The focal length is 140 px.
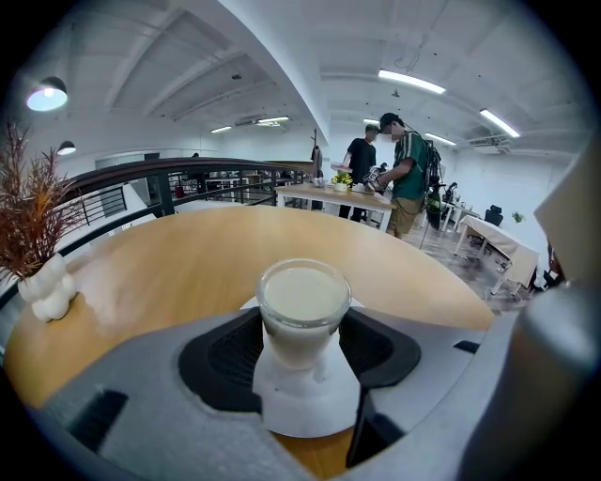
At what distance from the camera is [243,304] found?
0.482ft

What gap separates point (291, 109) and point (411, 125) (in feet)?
14.868

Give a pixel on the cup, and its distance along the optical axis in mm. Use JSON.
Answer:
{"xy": [301, 309], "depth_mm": 73}

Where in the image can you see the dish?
[305, 404]

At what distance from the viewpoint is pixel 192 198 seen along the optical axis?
0.732 metres

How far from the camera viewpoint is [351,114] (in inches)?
160.08

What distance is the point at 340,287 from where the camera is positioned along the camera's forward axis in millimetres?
88

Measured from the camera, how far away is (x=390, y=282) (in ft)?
0.654

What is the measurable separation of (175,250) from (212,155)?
8.101 metres

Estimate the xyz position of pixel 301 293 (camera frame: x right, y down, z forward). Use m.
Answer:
(0.000, 0.033, 0.083)

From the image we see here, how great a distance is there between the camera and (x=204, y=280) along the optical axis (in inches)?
6.74

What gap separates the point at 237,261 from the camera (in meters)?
0.220

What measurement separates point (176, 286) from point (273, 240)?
19.8 centimetres

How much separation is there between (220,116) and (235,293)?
7.198m

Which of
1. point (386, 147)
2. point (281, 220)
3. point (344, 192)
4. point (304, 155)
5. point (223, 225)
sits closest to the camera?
point (223, 225)

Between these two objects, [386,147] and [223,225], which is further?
[386,147]

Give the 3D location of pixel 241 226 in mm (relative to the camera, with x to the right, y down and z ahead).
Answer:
(-158, -31, 357)

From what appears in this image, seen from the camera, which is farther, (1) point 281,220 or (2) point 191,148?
(2) point 191,148

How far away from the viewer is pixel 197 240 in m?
0.267
